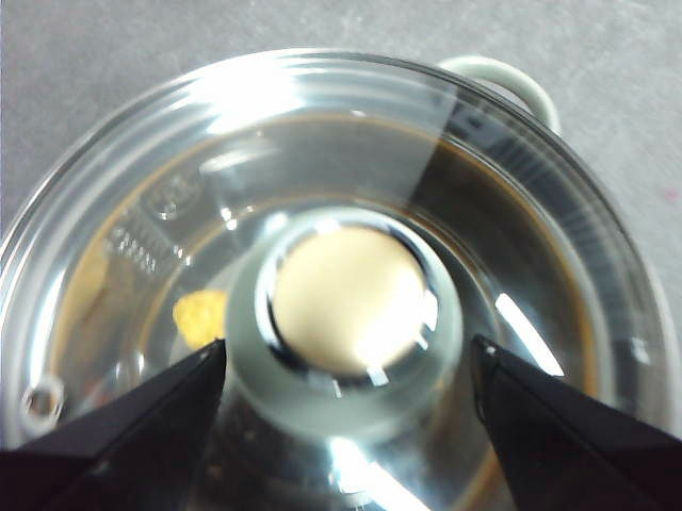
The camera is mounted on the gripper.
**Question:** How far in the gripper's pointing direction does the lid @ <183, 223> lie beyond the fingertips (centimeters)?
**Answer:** 9.3 cm or so.

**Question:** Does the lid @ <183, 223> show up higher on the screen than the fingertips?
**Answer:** Yes.

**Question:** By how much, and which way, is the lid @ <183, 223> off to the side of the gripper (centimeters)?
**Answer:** 7.4 cm left or so.

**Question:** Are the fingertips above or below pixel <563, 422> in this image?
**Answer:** In the image, the fingertips are above pixel <563, 422>.

